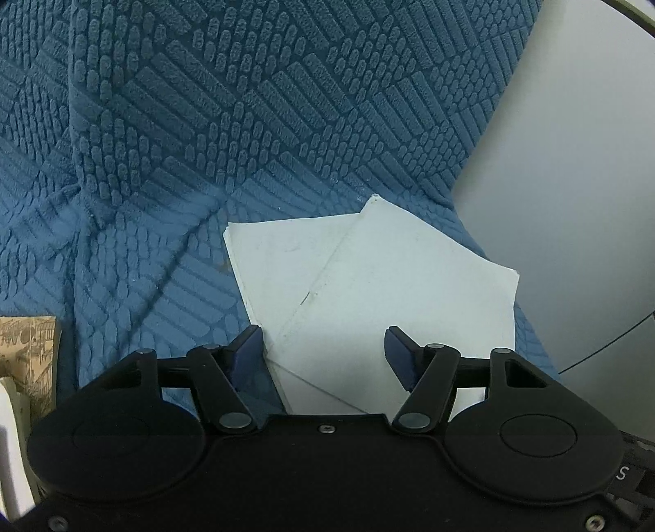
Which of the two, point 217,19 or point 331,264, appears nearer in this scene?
point 217,19

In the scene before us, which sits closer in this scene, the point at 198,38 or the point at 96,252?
the point at 198,38

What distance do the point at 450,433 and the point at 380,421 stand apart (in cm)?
1.7

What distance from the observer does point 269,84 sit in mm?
185

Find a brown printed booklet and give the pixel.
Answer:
[29, 340]

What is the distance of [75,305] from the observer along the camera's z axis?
0.149 m

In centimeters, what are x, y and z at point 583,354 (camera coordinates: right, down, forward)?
(34.3, 11.5, 28.8)

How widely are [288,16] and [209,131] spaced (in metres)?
0.100

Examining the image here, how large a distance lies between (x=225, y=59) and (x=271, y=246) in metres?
0.139

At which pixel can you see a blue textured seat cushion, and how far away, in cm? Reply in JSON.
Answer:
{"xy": [164, 266], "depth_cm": 18.8}

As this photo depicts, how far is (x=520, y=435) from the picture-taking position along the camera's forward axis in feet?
0.161

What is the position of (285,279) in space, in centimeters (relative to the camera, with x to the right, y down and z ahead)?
(-2.8, 0.7, 20.8)

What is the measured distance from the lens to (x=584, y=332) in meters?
0.282

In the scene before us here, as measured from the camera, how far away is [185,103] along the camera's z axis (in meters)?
0.171

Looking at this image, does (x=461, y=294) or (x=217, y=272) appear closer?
(x=217, y=272)

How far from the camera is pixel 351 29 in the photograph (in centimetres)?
16.4

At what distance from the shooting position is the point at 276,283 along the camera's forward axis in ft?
0.672

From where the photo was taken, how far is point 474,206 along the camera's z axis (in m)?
0.381

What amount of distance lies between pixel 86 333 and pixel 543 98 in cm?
47.6
